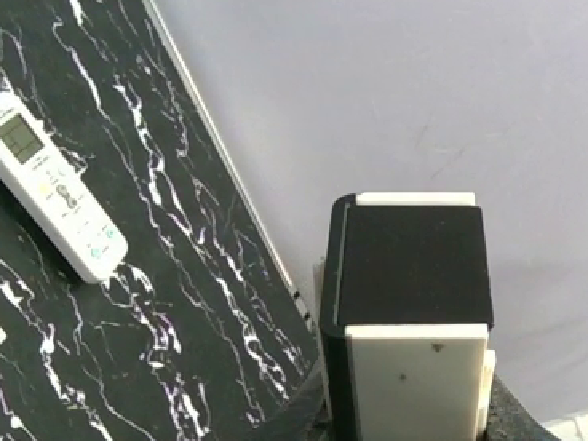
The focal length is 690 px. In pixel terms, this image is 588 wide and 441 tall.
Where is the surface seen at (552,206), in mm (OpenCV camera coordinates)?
(284, -17, 733)

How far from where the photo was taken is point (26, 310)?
0.46 m

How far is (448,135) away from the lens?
746 mm

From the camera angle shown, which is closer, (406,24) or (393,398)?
(393,398)

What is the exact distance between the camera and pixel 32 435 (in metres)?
0.43

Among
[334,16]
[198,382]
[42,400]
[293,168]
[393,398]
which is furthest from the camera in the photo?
[293,168]

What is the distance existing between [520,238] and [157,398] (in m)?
0.43

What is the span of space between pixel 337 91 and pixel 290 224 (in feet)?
0.56

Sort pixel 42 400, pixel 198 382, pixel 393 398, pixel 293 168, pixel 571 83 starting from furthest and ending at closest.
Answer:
pixel 293 168 > pixel 571 83 > pixel 198 382 > pixel 42 400 > pixel 393 398

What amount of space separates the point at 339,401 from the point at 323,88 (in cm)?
70.0

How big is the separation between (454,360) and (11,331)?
0.41 m

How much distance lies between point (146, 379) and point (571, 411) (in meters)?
0.54

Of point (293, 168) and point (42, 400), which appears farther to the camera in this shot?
point (293, 168)

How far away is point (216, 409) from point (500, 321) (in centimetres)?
37.3

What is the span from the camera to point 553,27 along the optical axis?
676mm

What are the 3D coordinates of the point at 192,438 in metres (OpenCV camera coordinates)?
(-0.079, 0.173, 0.556)

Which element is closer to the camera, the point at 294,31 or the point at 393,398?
the point at 393,398

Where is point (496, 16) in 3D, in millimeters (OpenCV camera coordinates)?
(204, -205, 692)

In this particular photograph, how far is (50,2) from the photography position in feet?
1.96

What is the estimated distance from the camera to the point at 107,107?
615 millimetres

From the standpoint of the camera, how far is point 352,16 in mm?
740

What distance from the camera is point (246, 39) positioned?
78.5cm

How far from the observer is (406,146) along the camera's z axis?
30.11 inches
